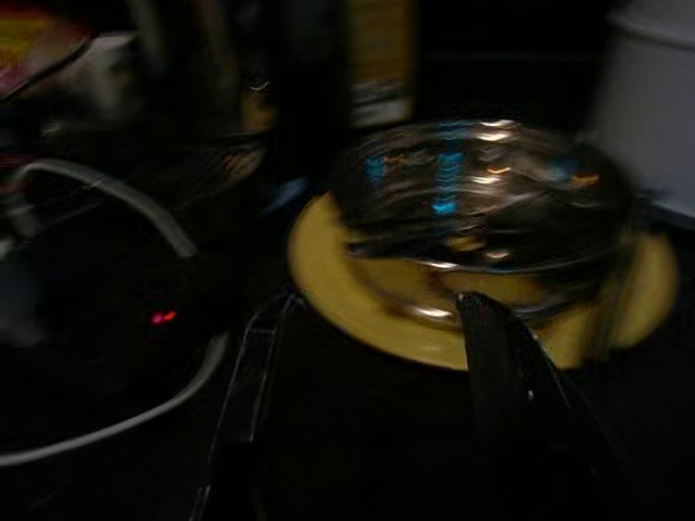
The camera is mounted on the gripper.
the spot at pixel (x=382, y=368) depth from viewpoint (centimetres): 23
3D distance between the spot at pixel (x=213, y=392) and the spot at pixel (x=579, y=194) (centimetres): 24
dist the spot at pixel (x=344, y=113) to the spot at pixel (x=606, y=299) (centimetres): 33
closest to lens, the spot at pixel (x=671, y=168) or the spot at pixel (x=606, y=299): spot at pixel (x=606, y=299)
the spot at pixel (x=671, y=168)–the spot at pixel (x=382, y=368) distance (centimetres): 24
how much farther the spot at pixel (x=344, y=113) is than the spot at pixel (x=579, y=194) (centimetres): 21
the spot at pixel (x=213, y=392) depth (centimetres): 23
